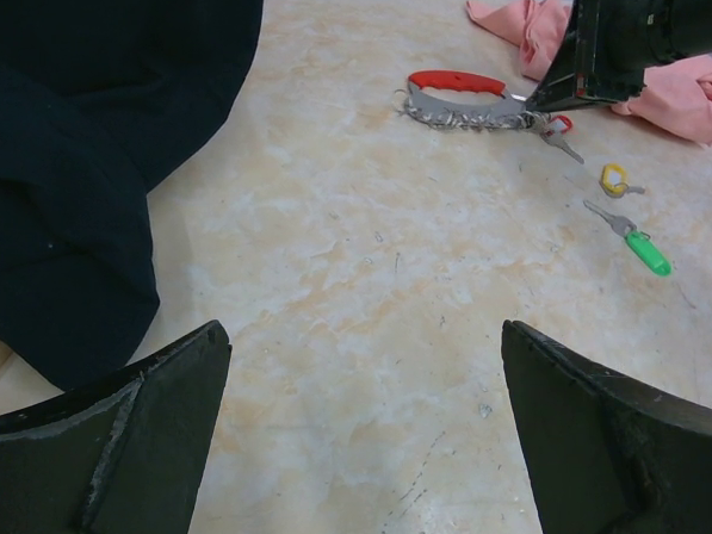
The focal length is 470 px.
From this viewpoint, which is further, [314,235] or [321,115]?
[321,115]

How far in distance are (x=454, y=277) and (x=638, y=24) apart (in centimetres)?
26.1

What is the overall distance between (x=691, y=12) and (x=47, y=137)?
433mm

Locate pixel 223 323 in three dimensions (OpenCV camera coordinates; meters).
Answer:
(-0.081, 0.035, 0.288)

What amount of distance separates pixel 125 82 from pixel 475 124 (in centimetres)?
32.3

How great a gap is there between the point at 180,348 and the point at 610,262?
38.6cm

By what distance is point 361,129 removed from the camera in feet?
1.42

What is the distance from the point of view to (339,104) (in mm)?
447

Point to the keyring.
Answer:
[454,81]

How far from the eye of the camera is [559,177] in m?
0.46

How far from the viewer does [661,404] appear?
3.35 inches

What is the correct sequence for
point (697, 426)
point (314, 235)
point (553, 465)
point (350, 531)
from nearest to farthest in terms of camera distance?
point (697, 426) < point (553, 465) < point (350, 531) < point (314, 235)

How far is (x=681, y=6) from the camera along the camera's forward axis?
0.35 metres

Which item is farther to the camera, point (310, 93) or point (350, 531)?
point (310, 93)

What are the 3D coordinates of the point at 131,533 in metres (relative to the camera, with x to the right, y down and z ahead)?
(-0.044, 0.052, 0.090)

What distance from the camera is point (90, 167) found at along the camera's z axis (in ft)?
0.75

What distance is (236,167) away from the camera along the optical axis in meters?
0.37

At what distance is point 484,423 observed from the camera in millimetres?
285
